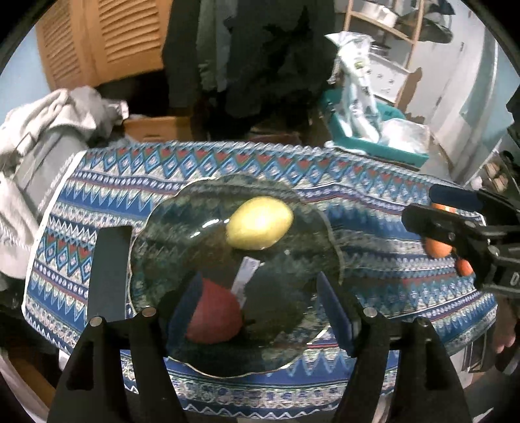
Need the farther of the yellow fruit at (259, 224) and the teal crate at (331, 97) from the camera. teal crate
